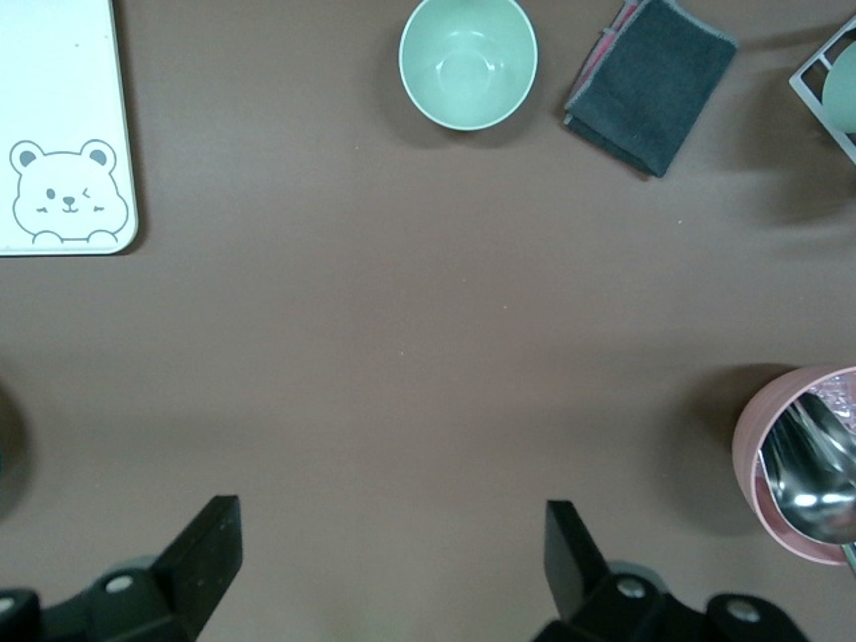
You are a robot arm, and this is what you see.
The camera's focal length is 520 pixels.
wrist frame vert delta from the gripper's centerline to the green bowl at pixel x=468, y=52 ... Up by 272 millimetres.
lateral gap from the fingertips to the green bowl at pixel x=468, y=52 ... Right by 49 millimetres.
the green bowl at pixel x=468, y=52 along-axis offset from the gripper tips ... 346 millimetres.
